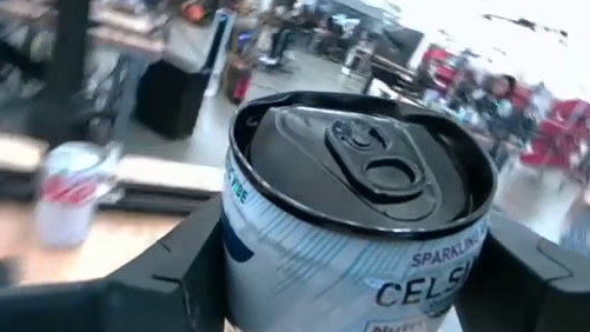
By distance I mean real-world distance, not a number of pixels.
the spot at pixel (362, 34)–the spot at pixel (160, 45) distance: 3.3 m.
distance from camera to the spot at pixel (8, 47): 2.0 m.
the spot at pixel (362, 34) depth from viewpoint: 4.6 m.
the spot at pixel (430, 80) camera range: 4.0 m.
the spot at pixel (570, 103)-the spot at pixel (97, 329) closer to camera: The spot at pixel (97, 329).
